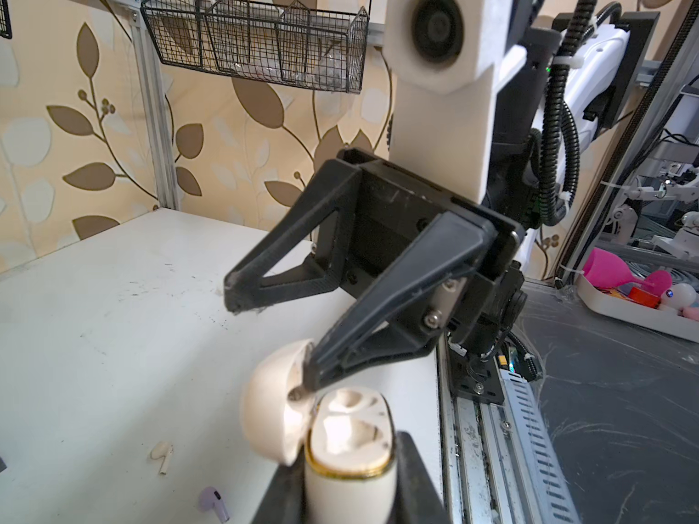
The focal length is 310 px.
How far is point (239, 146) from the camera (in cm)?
74.6
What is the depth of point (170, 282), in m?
0.526
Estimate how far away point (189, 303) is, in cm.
48.7
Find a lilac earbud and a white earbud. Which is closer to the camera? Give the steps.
Lilac earbud: at (213, 500), depth ≈ 26.5 cm
White earbud: at (162, 454), depth ≈ 29.3 cm
Compare the depths: 26.5 < 29.3
Answer: lilac earbud
